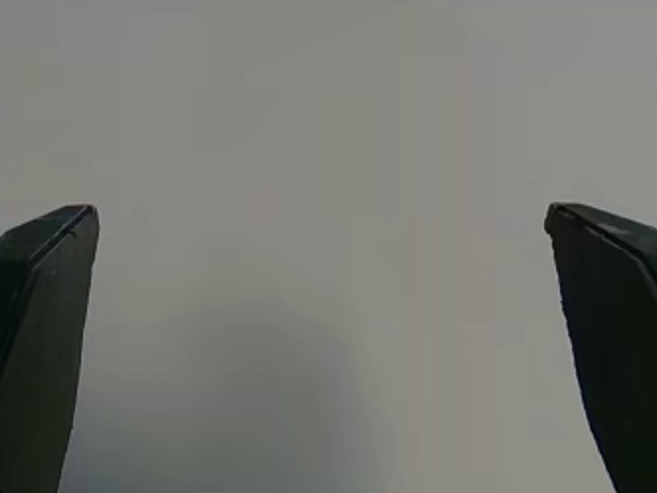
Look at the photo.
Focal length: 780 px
> how far away is point [590, 343] from the camera in this shot
A. 0.115 m B. 0.418 m C. 0.060 m D. 0.219 m
A
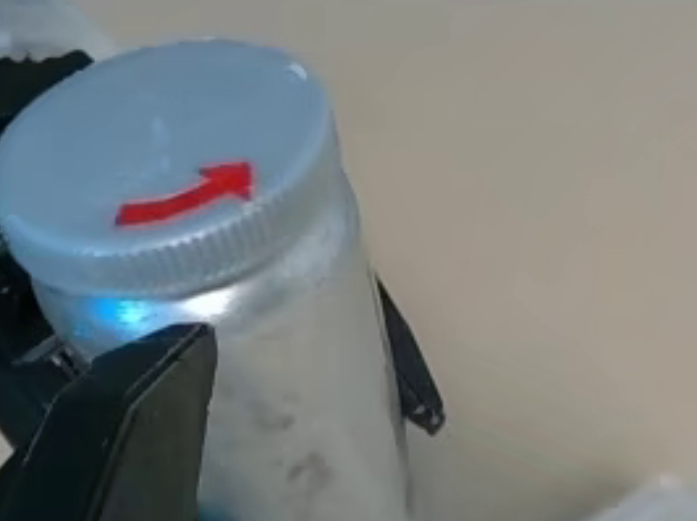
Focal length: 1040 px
> how far away is point [404, 273] from the camera in this shot
A. 0.580 m B. 0.388 m
B
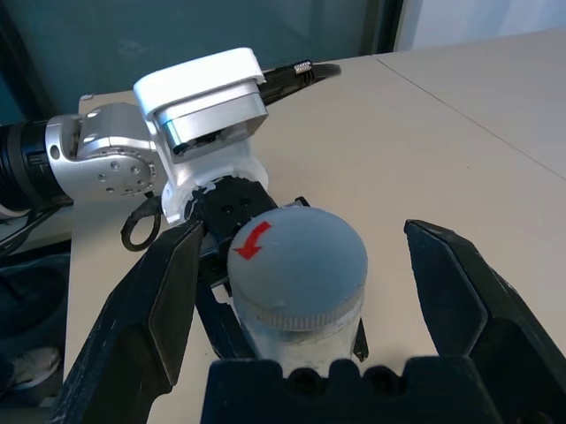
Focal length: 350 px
> how far away is point [418, 329] from the camera in this shot
A. 0.569 m B. 0.298 m C. 1.086 m
B
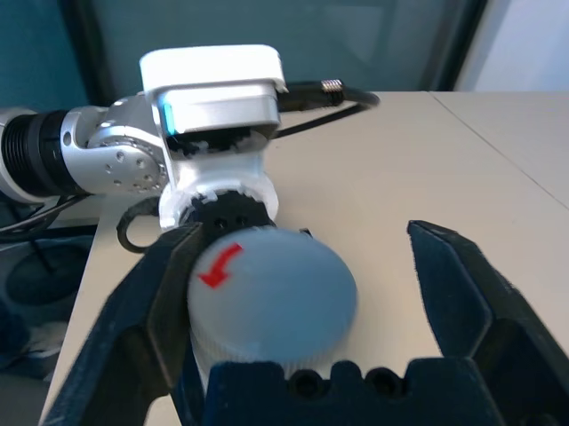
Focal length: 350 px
> how far away is point [437, 315] from the camera in this shot
A. 0.048 m B. 0.099 m
B
